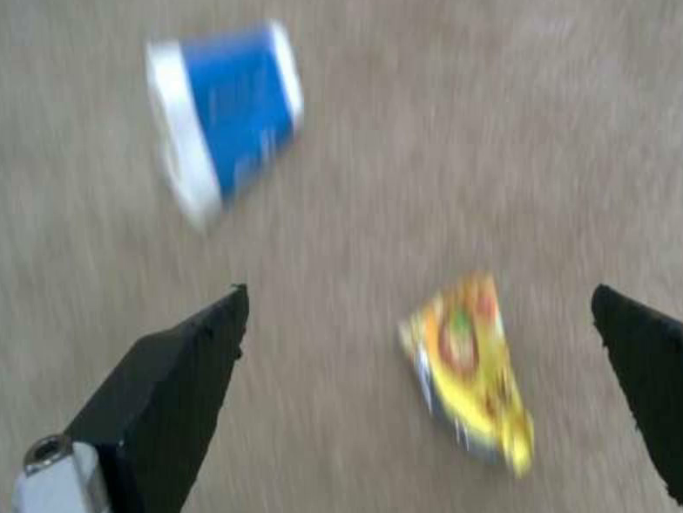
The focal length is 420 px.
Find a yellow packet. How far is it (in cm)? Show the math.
Location: (453, 340)
Edges: (424, 395), (512, 371)
Span in pixels = sqrt((512 - 424)^2 + (395 - 371)^2) = 91 px
Actual span ≈ 6.1 cm
Depth = focal length * actual span / span in pixels = 420 * 6.1 / 91 = 28.2 cm
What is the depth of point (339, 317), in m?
0.33
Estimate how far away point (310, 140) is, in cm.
38.8
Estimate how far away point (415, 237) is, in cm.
35.4
